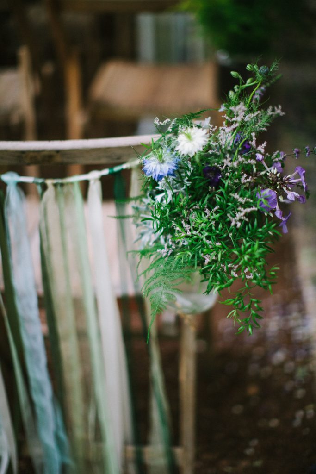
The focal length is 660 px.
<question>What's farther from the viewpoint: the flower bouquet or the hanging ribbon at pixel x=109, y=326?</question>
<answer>the hanging ribbon</answer>
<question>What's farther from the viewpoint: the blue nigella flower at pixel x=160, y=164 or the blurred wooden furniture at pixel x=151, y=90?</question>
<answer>the blurred wooden furniture</answer>
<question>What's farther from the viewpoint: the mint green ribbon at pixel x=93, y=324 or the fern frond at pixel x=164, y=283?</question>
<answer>the mint green ribbon</answer>
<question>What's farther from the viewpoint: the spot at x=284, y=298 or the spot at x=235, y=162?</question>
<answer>the spot at x=284, y=298</answer>
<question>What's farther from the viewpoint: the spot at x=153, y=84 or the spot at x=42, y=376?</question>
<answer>the spot at x=153, y=84</answer>
